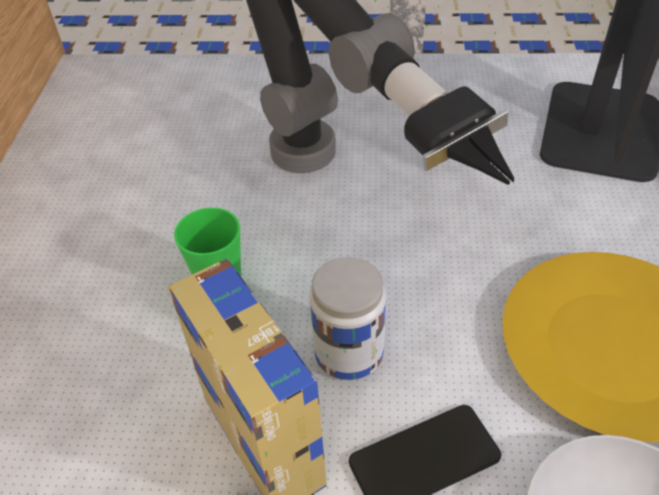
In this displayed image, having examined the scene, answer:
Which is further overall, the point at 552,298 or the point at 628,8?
the point at 628,8

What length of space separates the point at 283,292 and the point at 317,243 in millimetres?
95

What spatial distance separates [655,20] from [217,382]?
0.594 m

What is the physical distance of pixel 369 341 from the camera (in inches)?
29.35

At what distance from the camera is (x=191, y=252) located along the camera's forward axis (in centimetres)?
80.2

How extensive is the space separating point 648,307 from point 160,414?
600mm

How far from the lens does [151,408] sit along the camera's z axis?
2.560 feet

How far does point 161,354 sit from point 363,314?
0.274 metres

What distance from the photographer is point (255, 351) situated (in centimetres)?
58.0

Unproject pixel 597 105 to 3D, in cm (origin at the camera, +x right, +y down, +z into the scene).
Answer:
(40.1, -21.3, 102.7)

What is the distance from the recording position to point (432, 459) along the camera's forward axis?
71.9 cm

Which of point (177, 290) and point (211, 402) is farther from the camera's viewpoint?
point (211, 402)

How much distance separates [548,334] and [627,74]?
0.349m

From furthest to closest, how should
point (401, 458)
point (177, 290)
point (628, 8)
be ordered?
1. point (628, 8)
2. point (401, 458)
3. point (177, 290)

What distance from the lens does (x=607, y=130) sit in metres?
1.071

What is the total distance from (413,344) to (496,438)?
14.7cm

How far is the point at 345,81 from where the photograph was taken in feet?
3.001

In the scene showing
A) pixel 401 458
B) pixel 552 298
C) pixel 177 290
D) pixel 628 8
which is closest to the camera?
pixel 177 290

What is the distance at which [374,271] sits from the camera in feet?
2.410

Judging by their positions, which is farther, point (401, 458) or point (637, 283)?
point (637, 283)

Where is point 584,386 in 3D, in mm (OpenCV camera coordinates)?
(288, 157, 776)

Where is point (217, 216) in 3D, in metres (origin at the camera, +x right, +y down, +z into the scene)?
(-0.140, -0.039, 0.858)

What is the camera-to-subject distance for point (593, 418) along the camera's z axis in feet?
2.410
